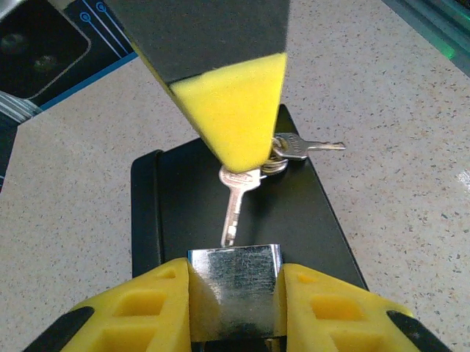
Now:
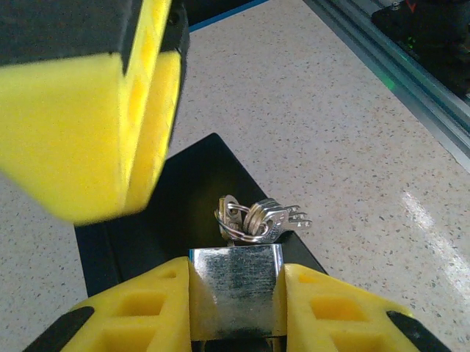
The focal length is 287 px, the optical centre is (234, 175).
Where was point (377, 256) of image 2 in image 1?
[441, 261]
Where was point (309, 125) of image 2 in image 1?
[352, 109]
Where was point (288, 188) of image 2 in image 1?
[331, 183]
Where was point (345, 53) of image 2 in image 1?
[391, 20]
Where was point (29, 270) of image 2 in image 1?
[75, 272]
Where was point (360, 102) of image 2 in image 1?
[411, 78]
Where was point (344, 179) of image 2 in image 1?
[396, 170]
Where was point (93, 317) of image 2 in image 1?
on the gripper
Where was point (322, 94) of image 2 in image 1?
[364, 71]
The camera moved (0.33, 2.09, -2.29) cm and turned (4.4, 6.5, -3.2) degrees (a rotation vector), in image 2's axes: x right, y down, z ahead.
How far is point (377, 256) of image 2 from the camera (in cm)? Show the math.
Match in image 1: (441, 261)
Lens distortion: small
Corrected for the turn = (441, 261) rotated by (-4.4, -6.5, 3.2) degrees = (394, 289)
Shift in y = 289 - 256 = 33 px
Pixels from centre = 289 - 175 = 114 px
Depth = (focal length * move down - pixels from centre * move ahead) / shift = (287 * 2.09 - 114 * (-2.29)) / 33 = (599.83 - (-261.06)) / 33 = 860.89 / 33 = 26.1 cm
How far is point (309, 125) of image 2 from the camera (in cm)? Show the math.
Match in image 1: (352, 109)
Lens distortion: small
Corrected for the turn = (352, 109) rotated by (-4.4, -6.5, 3.2) degrees = (317, 139)
Shift in y = 139 - 125 = 14 px
Pixels from centre = 139 - 175 = -36 px
Depth = (focal length * move down - pixels from centre * move ahead) / shift = (287 * 2.09 - (-36) * (-2.29)) / 14 = (599.83 - 82.44) / 14 = 517.39 / 14 = 37.0 cm
